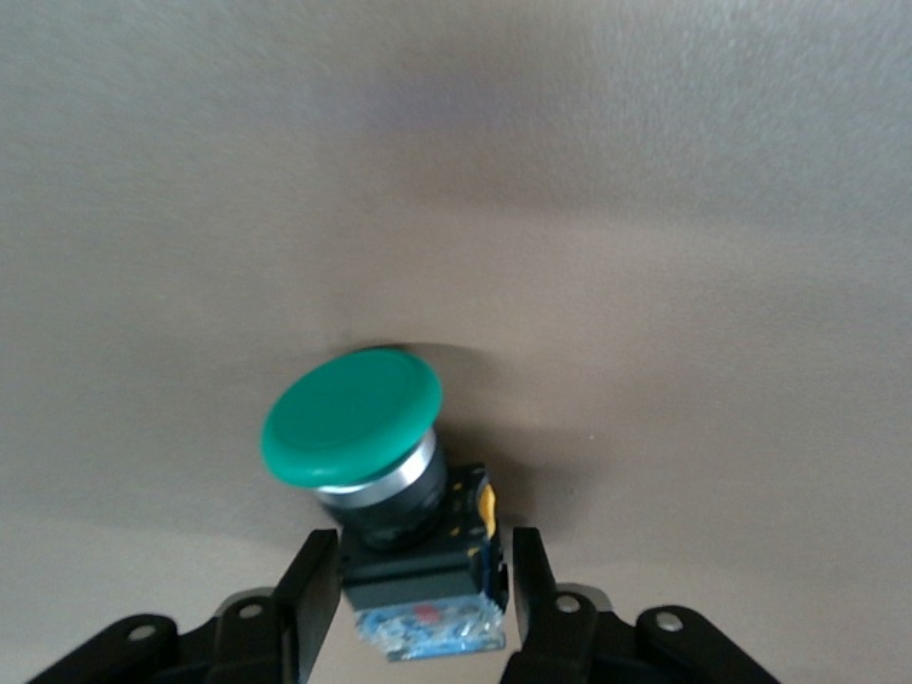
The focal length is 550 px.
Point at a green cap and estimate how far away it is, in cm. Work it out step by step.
Location: (356, 413)
Endpoints: (266, 464), (434, 373)
Apparent size = √((434 - 266)² + (464 - 373)²) = 191 px
Actual size ≈ 3.8 cm
Distance from the camera = focal length × actual size / apparent size = 550 × 3.8 / 191 = 10.9 cm
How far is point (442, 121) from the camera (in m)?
0.101
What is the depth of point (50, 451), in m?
0.146
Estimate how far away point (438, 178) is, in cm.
10.6
